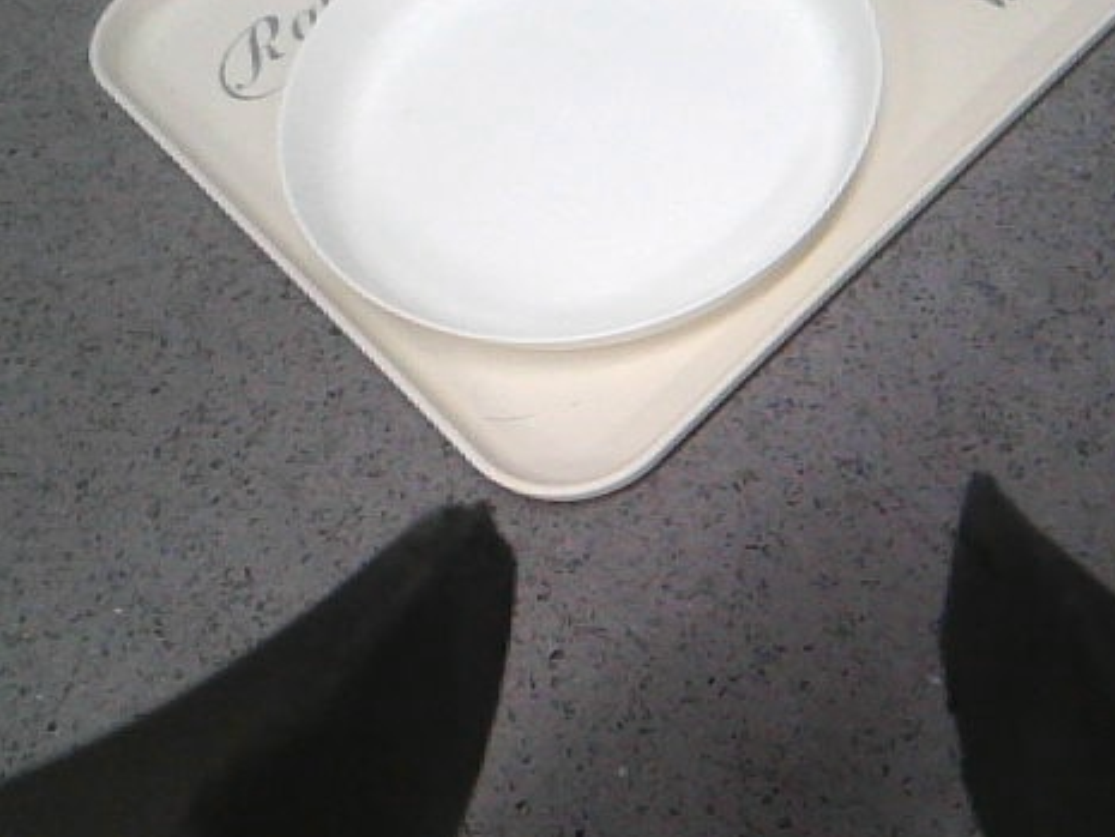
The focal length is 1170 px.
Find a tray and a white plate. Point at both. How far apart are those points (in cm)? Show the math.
Tray: at (195, 44), depth ≈ 40.9 cm
White plate: at (591, 97), depth ≈ 37.4 cm
Offset in the image plane ≈ 14.2 cm
Depth offset = 40.9 - 37.4 = 3.5 cm
Total distance = √(offset in the image plane² + depth offset²) = √(14.2² + 3.5²) = 14.6 cm
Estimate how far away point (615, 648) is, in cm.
29.0
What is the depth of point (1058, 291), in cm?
32.5
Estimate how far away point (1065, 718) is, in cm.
9.2
